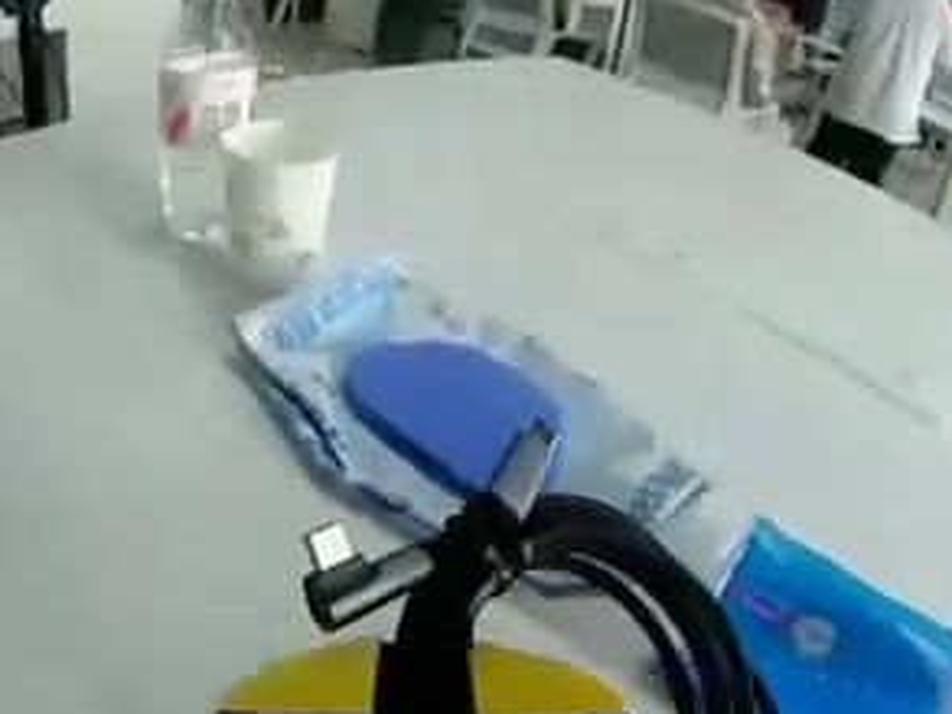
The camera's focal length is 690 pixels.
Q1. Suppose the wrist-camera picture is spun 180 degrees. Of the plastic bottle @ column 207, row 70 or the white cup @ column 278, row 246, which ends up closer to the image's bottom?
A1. the plastic bottle

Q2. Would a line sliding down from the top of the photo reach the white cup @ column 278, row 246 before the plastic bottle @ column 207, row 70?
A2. no

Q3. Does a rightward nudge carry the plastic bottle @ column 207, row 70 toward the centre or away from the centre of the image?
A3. toward the centre

